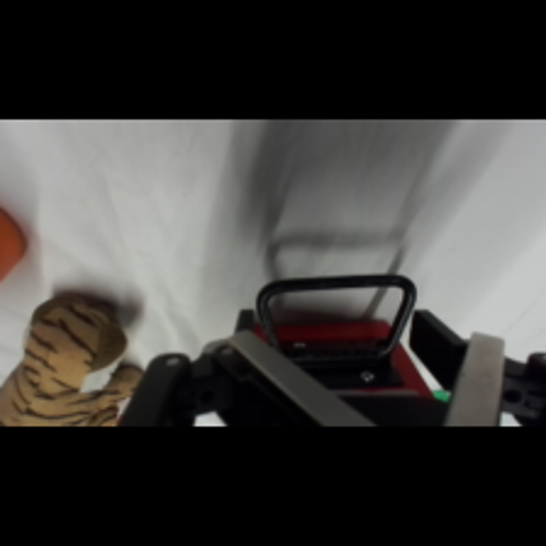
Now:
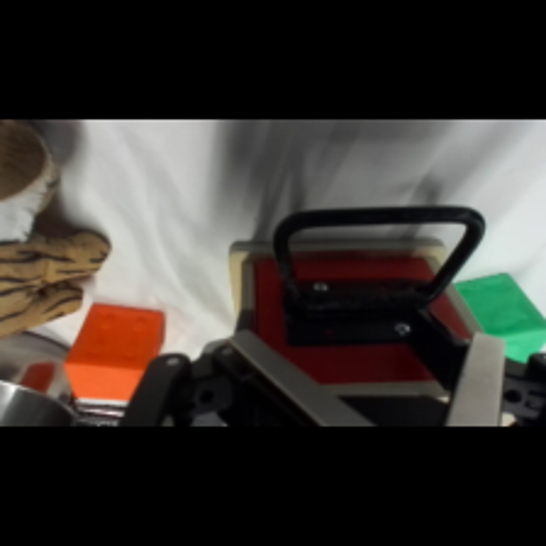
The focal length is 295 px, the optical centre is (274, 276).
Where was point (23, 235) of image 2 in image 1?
[101, 386]
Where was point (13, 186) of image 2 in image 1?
[105, 362]
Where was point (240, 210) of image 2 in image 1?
hidden
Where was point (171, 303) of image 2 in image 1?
hidden
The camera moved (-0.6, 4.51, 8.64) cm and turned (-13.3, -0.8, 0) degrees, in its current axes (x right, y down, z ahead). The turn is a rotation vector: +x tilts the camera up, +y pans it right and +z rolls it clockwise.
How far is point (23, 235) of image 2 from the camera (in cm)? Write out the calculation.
Same point in image 1: (101, 386)
Lens distortion: small
With the camera's turn undone = (101, 386) rotated by (13.3, 0.8, 0) degrees = (116, 312)
Disparity in x = 116 - 23 = 93 px
Pixels from centre = 116 - 274 = -158 px
Depth = (focal length · move right - pixels from centre · move ahead) / disparity = (295 · (-0.6) - (-158) · 8.64) / 93 = (-177 - (-1365.12)) / 93 = 1188.12 / 93 = 12.8 cm
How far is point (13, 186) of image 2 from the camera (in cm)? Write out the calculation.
Same point in image 1: (105, 362)
Lens distortion: small
With the camera's turn undone = (105, 362) rotated by (13.3, 0.8, 0) degrees = (117, 291)
Disparity in y = 291 - 186 = 105 px
Pixels from centre = 291 - 276 = 15 px
Depth = (focal length · move down - pixels from centre · move ahead) / disparity = (295 · 4.51 - 15 · 8.64) / 105 = (1330.45 - 129.6) / 105 = 1200.85 / 105 = 11.4 cm
